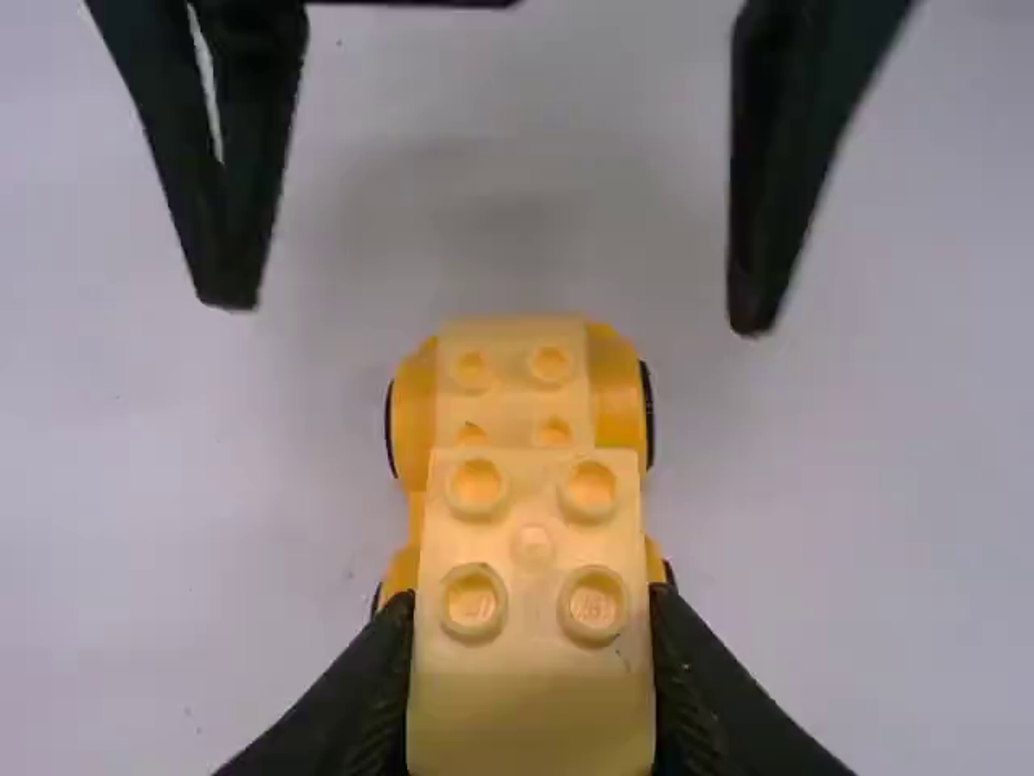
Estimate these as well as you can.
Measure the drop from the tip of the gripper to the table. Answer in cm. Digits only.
5.5
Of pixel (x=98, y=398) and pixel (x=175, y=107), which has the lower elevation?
pixel (x=98, y=398)
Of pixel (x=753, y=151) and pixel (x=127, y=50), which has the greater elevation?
pixel (x=127, y=50)
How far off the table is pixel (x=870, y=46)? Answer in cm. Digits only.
9.4
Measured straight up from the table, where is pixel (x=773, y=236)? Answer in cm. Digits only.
7.2
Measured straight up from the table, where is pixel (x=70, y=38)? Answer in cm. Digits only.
0.0
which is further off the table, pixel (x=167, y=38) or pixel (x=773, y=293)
pixel (x=167, y=38)
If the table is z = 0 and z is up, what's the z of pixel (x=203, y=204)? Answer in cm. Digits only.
7.9
